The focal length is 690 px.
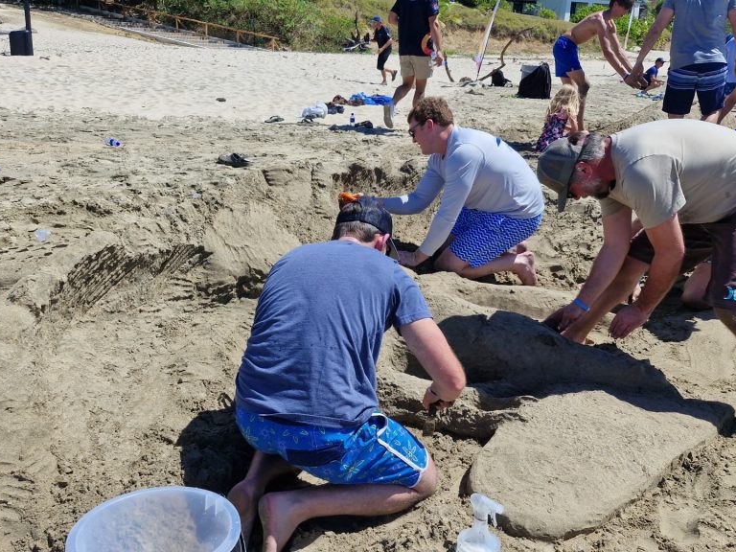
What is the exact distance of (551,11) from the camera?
5095 cm

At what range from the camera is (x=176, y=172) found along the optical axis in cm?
476

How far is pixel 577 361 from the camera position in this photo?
11.0 ft

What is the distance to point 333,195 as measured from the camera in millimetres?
5169

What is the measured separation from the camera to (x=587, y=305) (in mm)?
3391

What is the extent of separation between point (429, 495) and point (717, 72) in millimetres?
4502

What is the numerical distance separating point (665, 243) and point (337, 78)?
12.4 meters

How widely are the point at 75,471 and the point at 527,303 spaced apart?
8.55 feet

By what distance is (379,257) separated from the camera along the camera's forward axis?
7.78 ft

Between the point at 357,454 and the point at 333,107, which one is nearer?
the point at 357,454

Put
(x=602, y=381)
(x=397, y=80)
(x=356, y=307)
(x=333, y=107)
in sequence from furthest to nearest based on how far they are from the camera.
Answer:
(x=397, y=80) > (x=333, y=107) > (x=602, y=381) > (x=356, y=307)

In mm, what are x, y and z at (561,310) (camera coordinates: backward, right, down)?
(-3621, 986, 174)

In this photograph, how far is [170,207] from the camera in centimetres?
411

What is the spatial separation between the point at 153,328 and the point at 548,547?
2167mm

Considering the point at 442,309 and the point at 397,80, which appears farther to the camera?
the point at 397,80

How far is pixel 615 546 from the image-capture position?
92.9 inches

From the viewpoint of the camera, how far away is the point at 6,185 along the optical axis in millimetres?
4593

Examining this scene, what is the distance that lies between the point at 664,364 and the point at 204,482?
94.5 inches

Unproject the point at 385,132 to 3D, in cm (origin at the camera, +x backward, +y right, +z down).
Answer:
(-782, 20, -161)

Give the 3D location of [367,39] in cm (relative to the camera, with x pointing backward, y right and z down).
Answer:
(-2580, -3, -877)

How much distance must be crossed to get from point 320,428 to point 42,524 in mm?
1026

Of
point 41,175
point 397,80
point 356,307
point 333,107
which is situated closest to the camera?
point 356,307

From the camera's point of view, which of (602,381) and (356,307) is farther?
(602,381)
